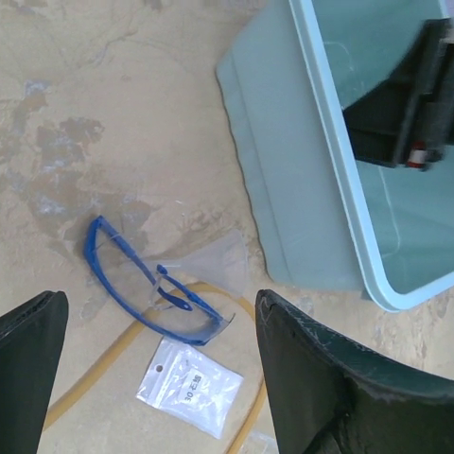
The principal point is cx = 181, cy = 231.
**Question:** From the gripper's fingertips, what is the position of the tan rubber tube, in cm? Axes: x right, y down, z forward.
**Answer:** (2.6, 2.9, 23.6)

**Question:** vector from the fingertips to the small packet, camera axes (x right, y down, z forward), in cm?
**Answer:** (1.6, 11.3, 21.1)

